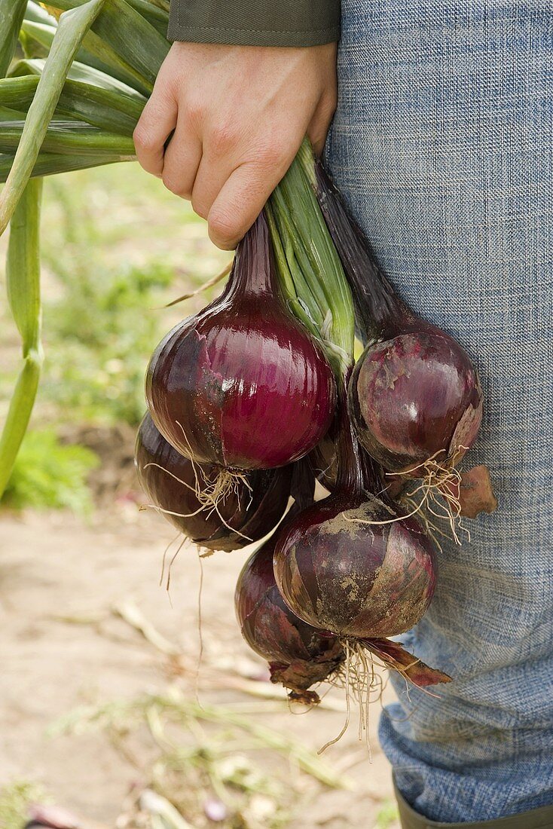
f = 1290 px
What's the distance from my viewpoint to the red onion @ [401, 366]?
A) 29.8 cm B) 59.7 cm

B

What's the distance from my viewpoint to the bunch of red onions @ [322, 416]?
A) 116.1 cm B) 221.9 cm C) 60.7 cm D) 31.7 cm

C

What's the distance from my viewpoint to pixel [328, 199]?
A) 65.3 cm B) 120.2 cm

A

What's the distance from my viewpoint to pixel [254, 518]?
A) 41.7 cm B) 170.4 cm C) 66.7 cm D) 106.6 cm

C

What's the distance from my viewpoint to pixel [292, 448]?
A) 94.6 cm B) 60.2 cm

B

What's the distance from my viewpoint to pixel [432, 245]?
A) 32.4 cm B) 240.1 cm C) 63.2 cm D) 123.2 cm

C

